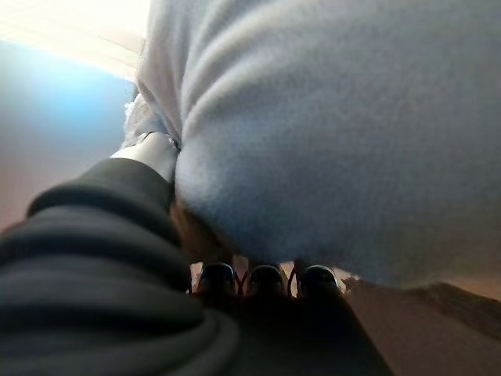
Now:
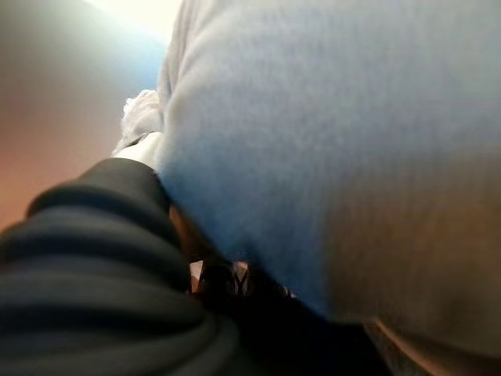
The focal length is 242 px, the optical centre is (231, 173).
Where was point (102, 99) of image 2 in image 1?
[49, 147]
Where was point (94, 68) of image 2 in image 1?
[36, 118]
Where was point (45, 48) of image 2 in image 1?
out of view
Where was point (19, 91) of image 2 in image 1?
out of view
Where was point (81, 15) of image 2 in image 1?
[14, 69]
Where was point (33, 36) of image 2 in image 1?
out of view
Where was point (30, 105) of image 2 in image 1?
out of view
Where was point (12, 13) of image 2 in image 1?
out of view
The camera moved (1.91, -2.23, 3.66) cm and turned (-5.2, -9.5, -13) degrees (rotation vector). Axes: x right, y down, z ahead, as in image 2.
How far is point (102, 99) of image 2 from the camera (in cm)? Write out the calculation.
In image 1: (49, 147)
Lens distortion: too large to triangulate
Depth ~ 63.0 cm
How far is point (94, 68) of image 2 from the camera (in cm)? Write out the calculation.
In image 1: (36, 118)
Lens distortion: too large to triangulate
Depth ~ 61.0 cm
